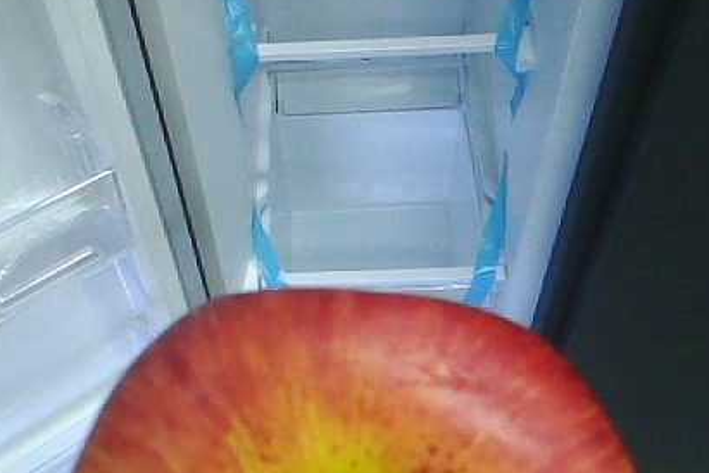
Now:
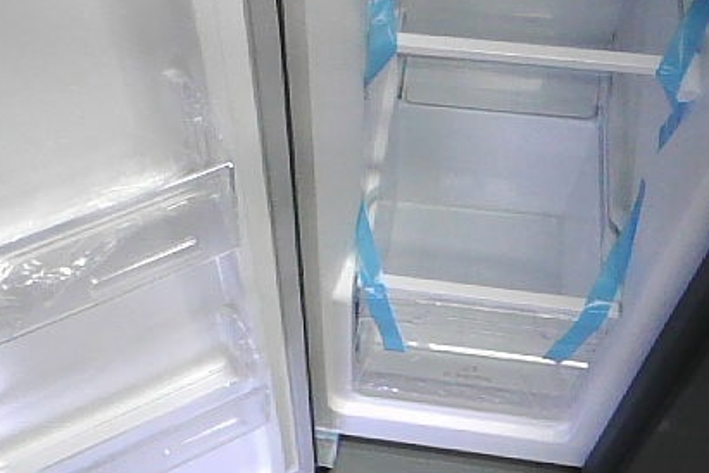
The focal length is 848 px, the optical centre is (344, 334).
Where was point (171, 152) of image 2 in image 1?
[57, 171]
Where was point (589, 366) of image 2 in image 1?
hidden
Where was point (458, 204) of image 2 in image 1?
[349, 205]
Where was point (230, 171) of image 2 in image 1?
[114, 178]
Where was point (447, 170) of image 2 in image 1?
[333, 173]
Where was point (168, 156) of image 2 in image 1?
[54, 174]
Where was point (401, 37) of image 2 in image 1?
[261, 47]
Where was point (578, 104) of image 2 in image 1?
[441, 95]
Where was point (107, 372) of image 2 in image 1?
[30, 398]
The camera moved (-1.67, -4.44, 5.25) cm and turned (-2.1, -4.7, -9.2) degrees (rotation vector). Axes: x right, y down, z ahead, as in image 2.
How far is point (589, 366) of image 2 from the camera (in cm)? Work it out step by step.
In image 1: hidden, so can't triangulate
Depth by eye ≈ 101.9 cm
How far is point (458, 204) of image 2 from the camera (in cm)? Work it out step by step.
In image 1: (349, 205)
Lens distortion: small
With the camera's turn undone = (349, 205) rotated by (2.1, 4.7, 9.2) degrees = (442, 181)
Shift in y = 181 - 204 = -23 px
Pixels from centre = 181 - 334 = -153 px
Depth = (focal length × move down - pixels from centre × move ahead) / shift = (848 × (-4.44) - (-153) × 5.25) / (-23) = (-3765.12 - (-803.25)) / (-23) = -2961.87 / (-23) = 128.8 cm
